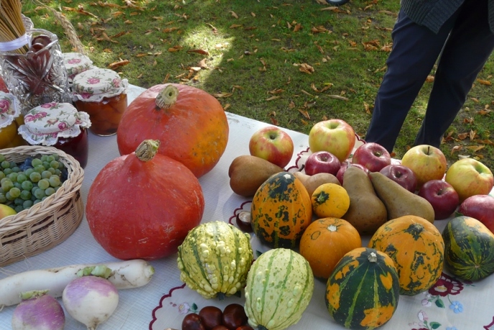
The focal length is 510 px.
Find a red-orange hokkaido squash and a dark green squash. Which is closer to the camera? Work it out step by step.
Red-orange hokkaido squash: at (143, 204), depth ≈ 68.4 cm
Dark green squash: at (362, 290), depth ≈ 61.8 cm
Compare the depths: 61.8 < 68.4
Answer: dark green squash
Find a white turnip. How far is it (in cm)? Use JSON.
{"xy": [90, 307], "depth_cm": 62.8}
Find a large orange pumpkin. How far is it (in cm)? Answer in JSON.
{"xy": [177, 126], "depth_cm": 79.9}
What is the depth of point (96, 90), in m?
0.877
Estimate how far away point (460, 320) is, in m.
0.695
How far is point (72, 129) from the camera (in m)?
0.808
